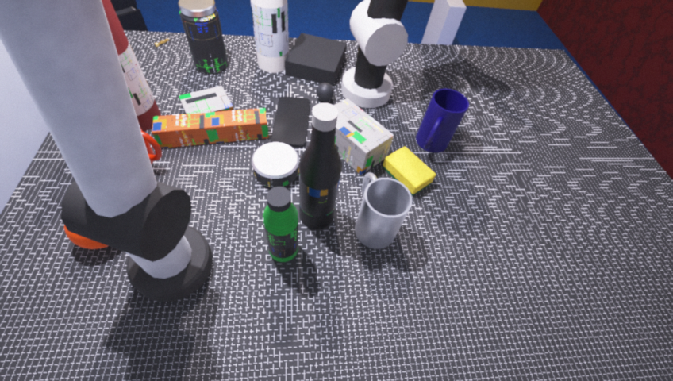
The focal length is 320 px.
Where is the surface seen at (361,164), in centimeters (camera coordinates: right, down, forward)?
(4.6, -4.8, 60.3)

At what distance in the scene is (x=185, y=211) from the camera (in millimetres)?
383

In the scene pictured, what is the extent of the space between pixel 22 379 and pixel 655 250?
98.6 centimetres

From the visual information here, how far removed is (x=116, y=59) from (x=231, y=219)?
0.328 m

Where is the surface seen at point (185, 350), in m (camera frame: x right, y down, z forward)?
(-0.199, 0.210, 0.426)

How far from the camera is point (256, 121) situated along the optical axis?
620mm

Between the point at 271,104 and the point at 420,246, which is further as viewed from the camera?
the point at 271,104

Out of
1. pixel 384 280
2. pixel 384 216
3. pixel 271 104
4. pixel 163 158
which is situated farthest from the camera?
pixel 271 104

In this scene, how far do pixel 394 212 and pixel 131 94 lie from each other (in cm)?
50.3

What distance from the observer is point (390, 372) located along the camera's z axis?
434 mm

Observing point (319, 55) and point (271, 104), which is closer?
point (271, 104)

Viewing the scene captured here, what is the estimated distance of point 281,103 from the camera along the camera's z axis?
27.86 inches

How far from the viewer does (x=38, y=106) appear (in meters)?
0.245

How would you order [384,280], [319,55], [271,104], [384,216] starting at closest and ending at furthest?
1. [384,216]
2. [384,280]
3. [271,104]
4. [319,55]

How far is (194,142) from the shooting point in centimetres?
62.1

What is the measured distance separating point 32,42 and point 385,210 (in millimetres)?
466

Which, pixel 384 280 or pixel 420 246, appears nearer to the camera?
pixel 384 280

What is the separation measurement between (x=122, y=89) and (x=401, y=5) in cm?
49.9

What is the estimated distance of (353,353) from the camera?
1.453 ft

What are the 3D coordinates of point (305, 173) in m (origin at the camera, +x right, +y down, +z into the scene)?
(-0.041, -0.023, 0.437)

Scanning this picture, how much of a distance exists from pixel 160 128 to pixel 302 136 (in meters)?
0.260

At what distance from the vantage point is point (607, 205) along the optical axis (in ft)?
2.096

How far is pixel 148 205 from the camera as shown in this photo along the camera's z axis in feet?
1.060
